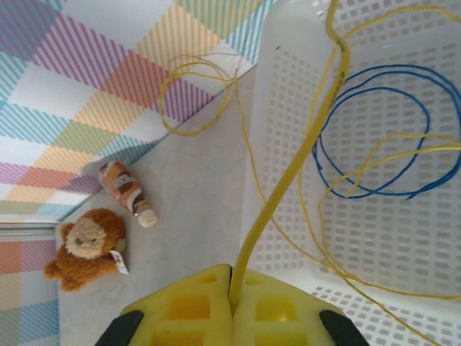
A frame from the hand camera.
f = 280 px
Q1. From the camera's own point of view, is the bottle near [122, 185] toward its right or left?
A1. Left

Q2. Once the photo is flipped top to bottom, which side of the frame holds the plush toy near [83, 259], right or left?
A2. Left

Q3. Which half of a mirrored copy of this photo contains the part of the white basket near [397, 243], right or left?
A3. Left

